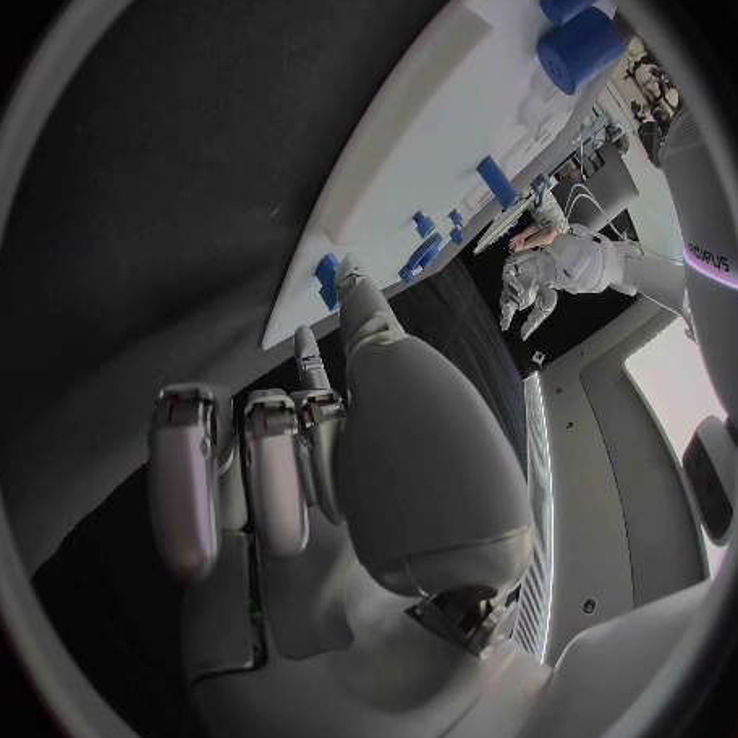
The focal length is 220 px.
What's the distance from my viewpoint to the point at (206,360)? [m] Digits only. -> 0.126
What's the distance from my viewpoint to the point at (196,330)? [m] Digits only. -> 0.097
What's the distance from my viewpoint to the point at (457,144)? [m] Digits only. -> 0.095
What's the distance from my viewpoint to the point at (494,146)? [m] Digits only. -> 0.126
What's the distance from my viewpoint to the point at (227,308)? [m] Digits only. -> 0.107
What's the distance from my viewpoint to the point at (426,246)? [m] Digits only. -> 0.276
